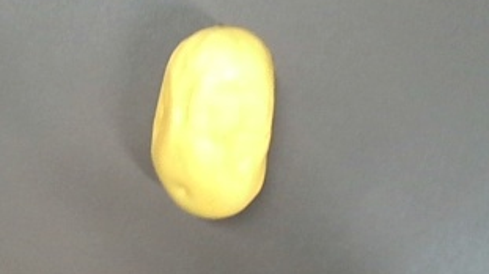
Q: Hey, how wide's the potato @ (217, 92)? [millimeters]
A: Close to 51 mm.
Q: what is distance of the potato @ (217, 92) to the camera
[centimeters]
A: Maybe 25.3 cm.
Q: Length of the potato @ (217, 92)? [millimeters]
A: Around 86 mm long.
